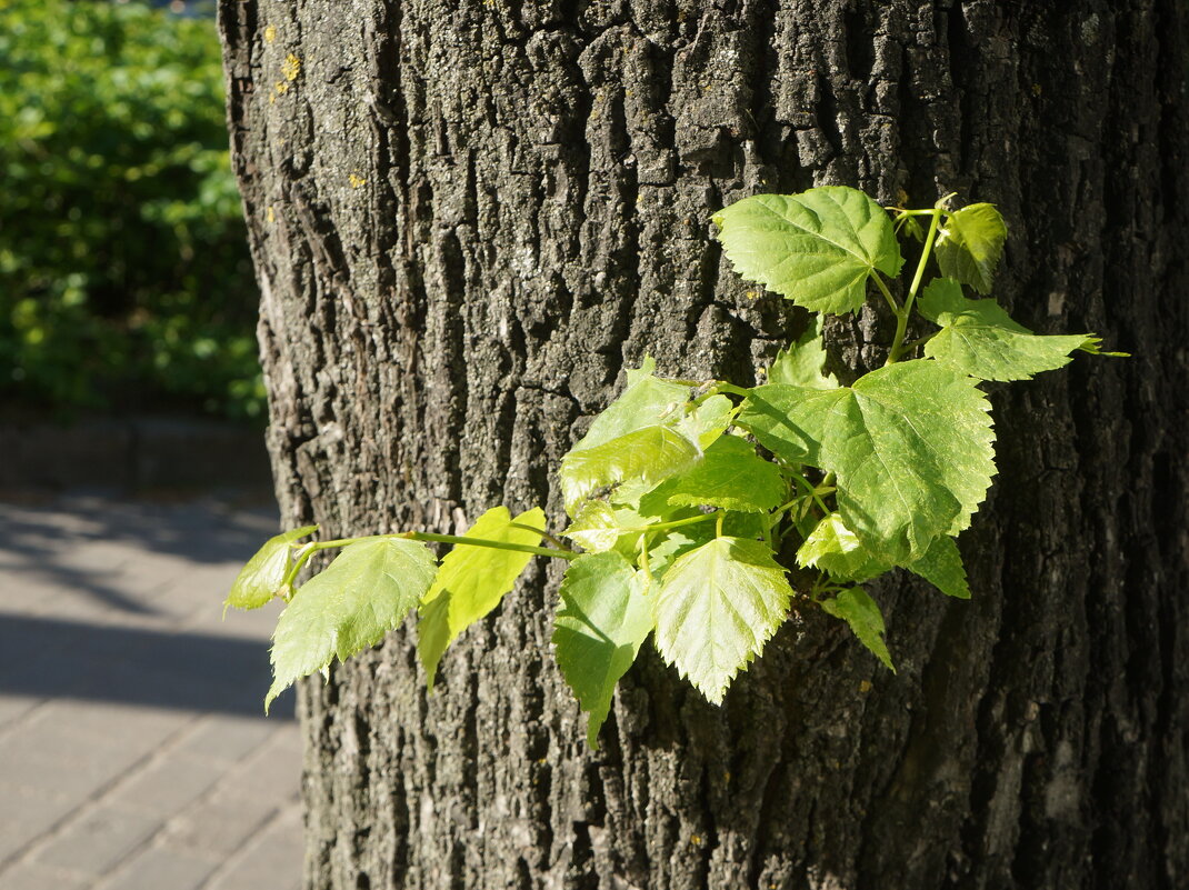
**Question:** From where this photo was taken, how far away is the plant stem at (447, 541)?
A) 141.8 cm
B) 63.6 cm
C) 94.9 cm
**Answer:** B

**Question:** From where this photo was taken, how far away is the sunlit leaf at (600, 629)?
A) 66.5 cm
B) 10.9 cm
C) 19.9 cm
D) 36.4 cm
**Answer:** A

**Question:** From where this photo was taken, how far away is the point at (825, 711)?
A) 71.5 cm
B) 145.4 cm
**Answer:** A

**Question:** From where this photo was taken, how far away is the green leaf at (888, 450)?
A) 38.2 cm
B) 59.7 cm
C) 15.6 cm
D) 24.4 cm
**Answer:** B

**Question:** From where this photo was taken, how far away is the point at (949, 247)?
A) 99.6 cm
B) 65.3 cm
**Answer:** B

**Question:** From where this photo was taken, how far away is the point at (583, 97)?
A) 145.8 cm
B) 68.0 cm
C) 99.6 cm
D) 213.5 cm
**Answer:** B

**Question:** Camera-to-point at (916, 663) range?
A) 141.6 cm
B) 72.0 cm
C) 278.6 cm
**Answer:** B

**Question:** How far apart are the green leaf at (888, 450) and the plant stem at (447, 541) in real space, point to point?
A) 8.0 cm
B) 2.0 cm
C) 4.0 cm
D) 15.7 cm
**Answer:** D

